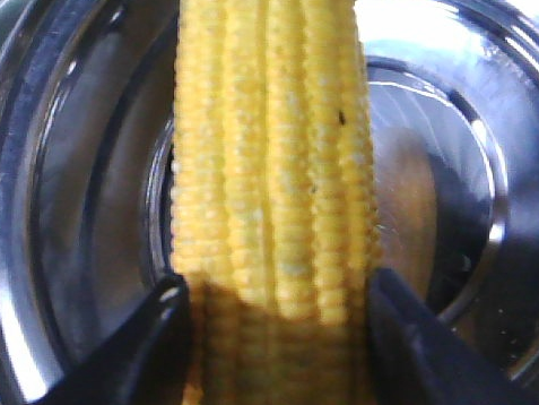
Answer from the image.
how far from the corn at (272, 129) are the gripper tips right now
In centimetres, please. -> Looks like 3.9 centimetres.
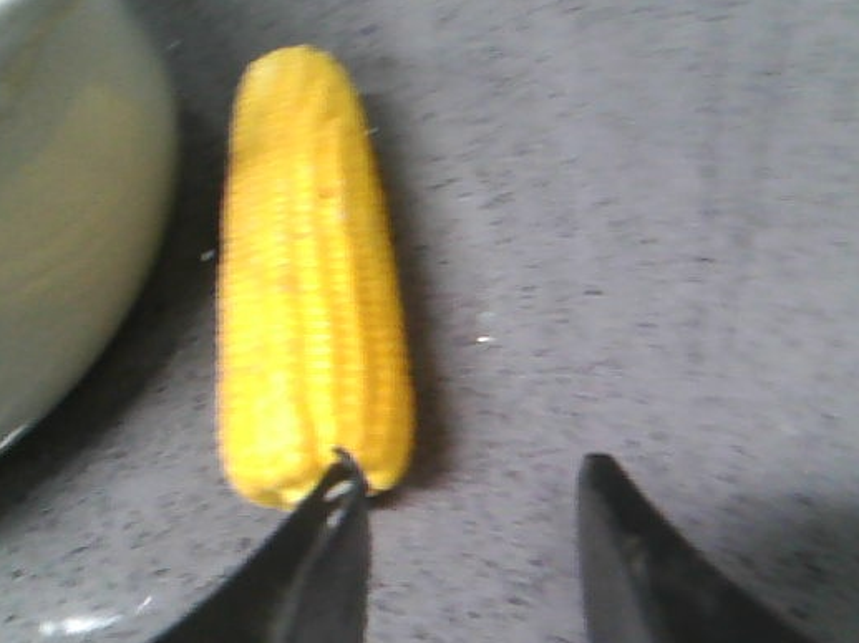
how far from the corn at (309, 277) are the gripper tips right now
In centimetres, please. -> Looks like 11.8 centimetres.
